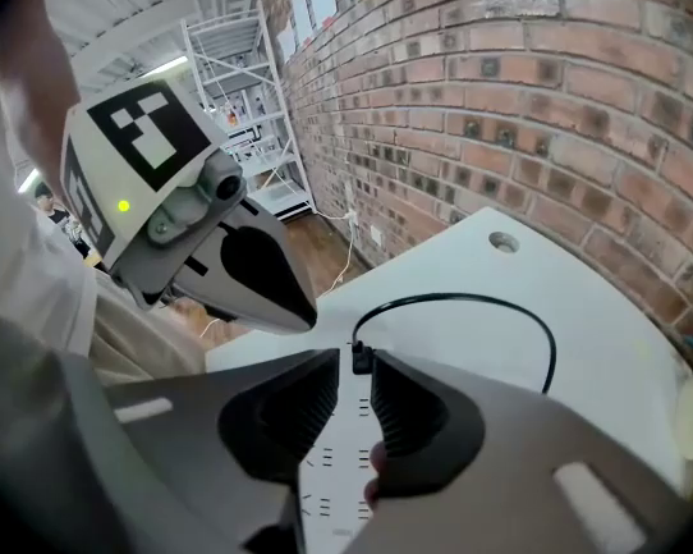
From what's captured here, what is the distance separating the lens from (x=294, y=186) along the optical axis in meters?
2.123

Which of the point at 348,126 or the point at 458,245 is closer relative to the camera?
the point at 458,245

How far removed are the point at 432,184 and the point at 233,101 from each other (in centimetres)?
176.8

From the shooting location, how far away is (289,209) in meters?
1.837

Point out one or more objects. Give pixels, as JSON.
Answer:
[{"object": "power strip", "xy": [331, 467]}, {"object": "plug", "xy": [361, 356]}]

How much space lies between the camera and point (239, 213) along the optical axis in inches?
5.00

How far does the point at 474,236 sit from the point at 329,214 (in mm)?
1427

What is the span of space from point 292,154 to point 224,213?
181.6cm

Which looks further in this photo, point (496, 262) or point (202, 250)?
point (496, 262)

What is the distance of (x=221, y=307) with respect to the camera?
0.344ft

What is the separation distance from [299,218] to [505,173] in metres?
1.899

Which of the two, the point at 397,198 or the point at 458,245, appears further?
the point at 397,198

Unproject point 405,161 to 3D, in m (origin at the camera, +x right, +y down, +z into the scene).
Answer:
(0.184, -0.357, 0.517)

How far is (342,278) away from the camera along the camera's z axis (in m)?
1.311

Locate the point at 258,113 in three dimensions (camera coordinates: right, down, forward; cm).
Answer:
(-91.7, -162.0, 145.0)

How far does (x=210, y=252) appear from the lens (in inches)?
4.11

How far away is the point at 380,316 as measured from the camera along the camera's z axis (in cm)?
24.3

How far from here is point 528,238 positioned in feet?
0.888
